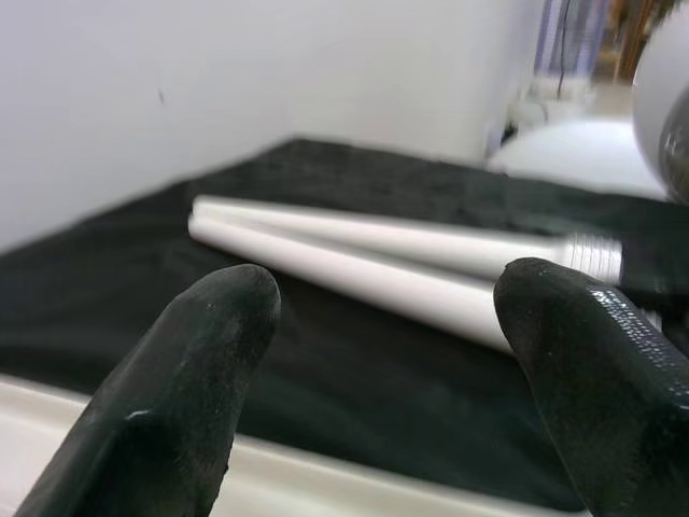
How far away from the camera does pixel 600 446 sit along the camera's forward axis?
6.5 centimetres

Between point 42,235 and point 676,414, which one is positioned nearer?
point 676,414

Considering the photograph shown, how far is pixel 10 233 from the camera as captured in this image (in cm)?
37.8

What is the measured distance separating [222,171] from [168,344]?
49.9cm

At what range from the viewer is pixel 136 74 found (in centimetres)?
43.6

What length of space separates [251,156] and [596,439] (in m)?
0.559

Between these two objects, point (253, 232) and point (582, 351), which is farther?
point (253, 232)

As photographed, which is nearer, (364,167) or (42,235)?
(42,235)

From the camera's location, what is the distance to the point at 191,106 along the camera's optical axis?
1.613 feet

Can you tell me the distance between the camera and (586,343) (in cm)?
6.9

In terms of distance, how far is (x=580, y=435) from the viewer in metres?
0.070

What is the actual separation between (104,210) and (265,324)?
428 mm

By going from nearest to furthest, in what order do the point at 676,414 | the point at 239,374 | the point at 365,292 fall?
the point at 676,414, the point at 239,374, the point at 365,292

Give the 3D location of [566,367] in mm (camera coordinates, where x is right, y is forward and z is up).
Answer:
(38, 73, -19)

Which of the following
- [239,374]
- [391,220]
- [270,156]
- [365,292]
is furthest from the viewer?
[270,156]

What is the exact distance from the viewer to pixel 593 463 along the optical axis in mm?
67

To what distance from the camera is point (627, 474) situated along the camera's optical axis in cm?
6.1

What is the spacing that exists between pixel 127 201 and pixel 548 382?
1.561 feet

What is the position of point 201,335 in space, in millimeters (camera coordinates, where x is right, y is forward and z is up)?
(-22, 68, -12)

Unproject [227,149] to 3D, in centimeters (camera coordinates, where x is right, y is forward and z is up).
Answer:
(-14.9, 54.6, 13.7)

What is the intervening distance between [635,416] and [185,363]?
0.208ft

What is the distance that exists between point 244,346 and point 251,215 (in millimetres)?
330

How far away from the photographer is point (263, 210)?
1.319 feet
